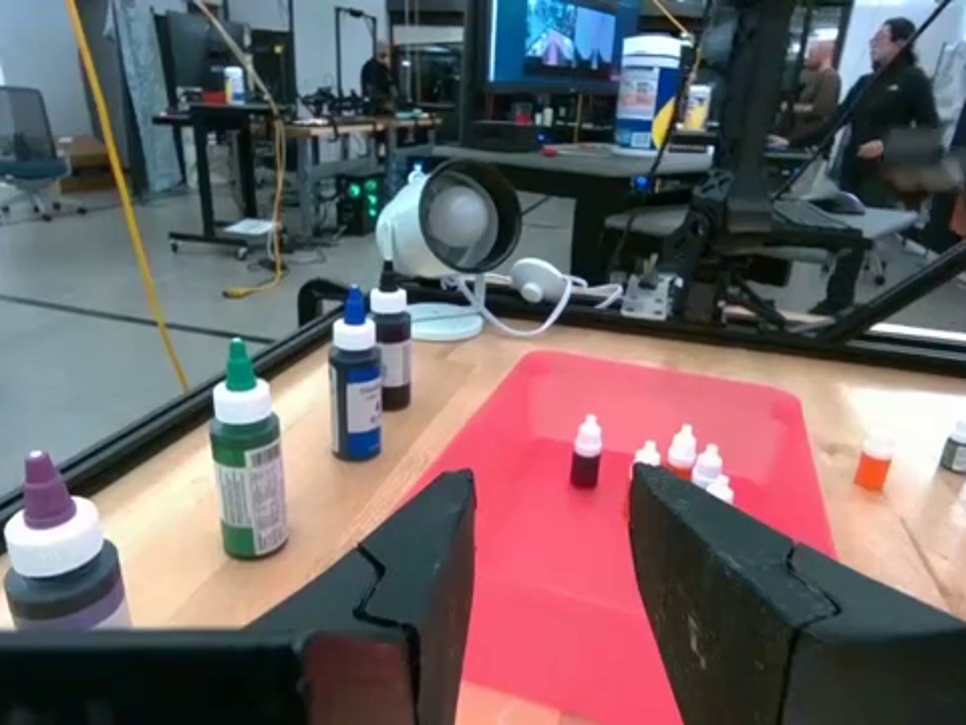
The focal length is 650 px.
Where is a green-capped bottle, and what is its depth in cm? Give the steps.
Pixel: (246, 423)
Endpoints: (214, 451), (280, 445)
Size in the image = √((280 − 214)² + (451 − 445)²) = 66 px
Real size ≈ 3.2 cm
Depth = focal length × real size / size in the image = 650 × 3.2 / 66 = 31.5 cm
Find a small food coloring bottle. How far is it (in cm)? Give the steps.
Pixel: (586, 462)
Endpoints: (586, 417), (586, 488)
Size in the image = 488 − 417 = 71 px
Real size ≈ 4.7 cm
Depth = focal length × real size / size in the image = 650 × 4.7 / 71 = 43.0 cm
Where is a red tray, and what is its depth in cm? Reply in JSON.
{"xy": [564, 651], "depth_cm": 26.3}
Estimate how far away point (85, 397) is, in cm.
225.6
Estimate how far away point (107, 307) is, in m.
3.043
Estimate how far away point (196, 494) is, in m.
0.401
